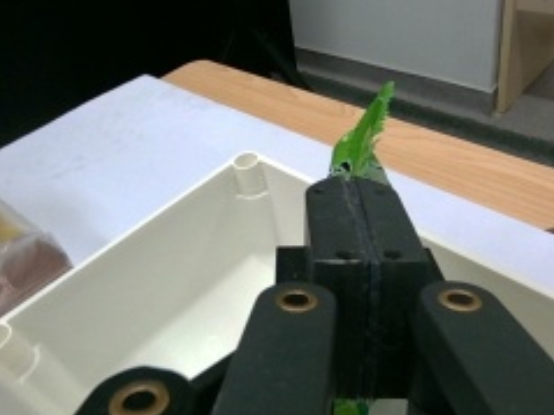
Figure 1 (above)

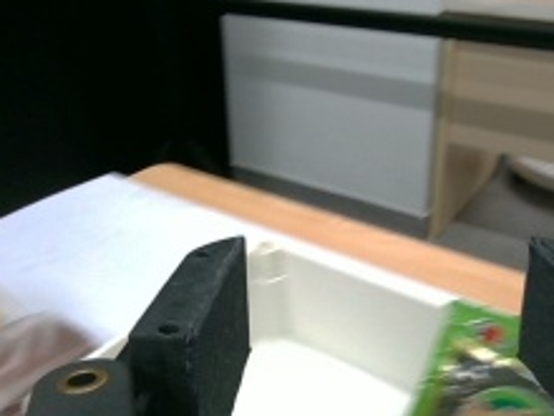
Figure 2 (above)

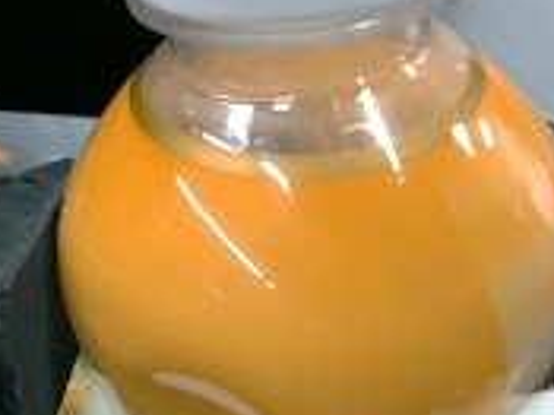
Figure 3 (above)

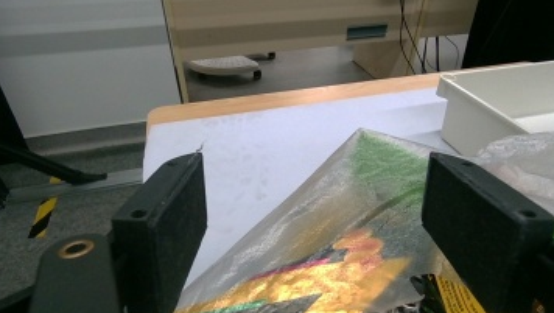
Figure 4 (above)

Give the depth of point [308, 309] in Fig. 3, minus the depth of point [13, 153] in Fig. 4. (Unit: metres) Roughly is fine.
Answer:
-1.08 m
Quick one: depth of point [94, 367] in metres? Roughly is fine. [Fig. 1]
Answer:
Roughly 0.31 m
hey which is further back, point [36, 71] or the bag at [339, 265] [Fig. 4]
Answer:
Point [36, 71]
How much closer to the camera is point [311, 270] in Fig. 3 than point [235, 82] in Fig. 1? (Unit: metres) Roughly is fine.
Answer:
0.57 m
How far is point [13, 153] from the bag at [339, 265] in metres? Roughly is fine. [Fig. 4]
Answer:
Roughly 1.35 m
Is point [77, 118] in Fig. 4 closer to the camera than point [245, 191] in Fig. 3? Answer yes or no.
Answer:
No
